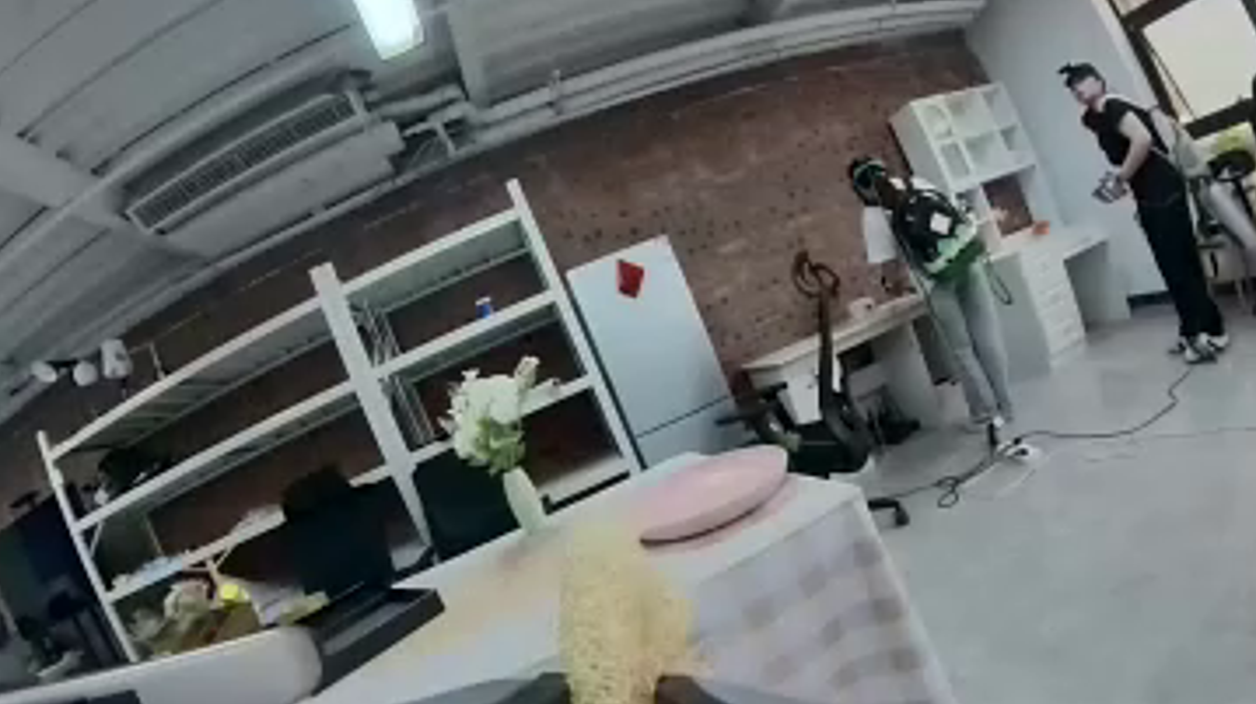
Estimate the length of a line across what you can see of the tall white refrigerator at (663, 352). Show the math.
Real size ~ 51.8 cm
Edge pixels: (607, 375), (708, 335)
Apparent size = sqrt((708 - 607)**2 + (375 - 335)**2) = 109 px
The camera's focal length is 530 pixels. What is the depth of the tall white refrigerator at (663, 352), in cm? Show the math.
Depth = focal length * real size / apparent size = 530 * 51.8 / 109 = 251.9 cm
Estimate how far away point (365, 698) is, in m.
0.515
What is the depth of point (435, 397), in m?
2.871
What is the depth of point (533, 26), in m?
2.447
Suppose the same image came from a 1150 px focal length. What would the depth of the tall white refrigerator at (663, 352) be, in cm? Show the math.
Depth = focal length * real size / apparent size = 1150 * 51.8 / 109 = 546.5 cm
